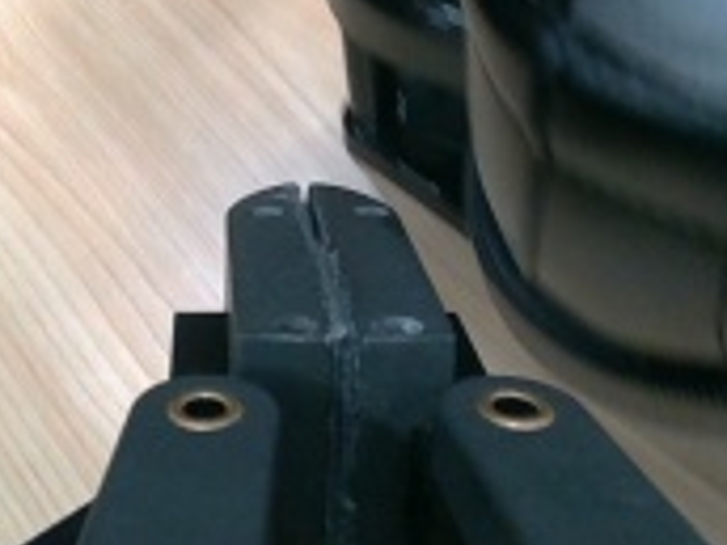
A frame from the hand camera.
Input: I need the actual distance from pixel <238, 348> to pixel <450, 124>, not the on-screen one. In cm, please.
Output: ~24.2 cm
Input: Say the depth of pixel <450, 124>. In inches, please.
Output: ~12.3 in
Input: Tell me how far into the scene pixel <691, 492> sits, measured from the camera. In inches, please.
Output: ~10.2 in
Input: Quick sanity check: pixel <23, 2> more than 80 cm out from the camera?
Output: no
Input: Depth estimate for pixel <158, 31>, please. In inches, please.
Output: ~14.3 in
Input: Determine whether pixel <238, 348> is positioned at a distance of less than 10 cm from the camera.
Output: yes
